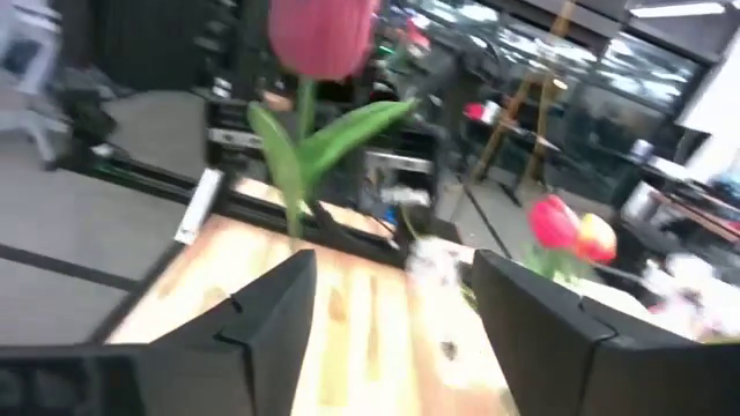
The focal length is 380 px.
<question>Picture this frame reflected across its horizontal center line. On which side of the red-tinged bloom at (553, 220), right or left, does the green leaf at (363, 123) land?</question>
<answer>Left.</answer>
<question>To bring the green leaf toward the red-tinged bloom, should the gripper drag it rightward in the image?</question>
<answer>Yes.</answer>
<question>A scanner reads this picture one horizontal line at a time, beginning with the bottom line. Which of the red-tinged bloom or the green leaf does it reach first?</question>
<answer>The red-tinged bloom.</answer>
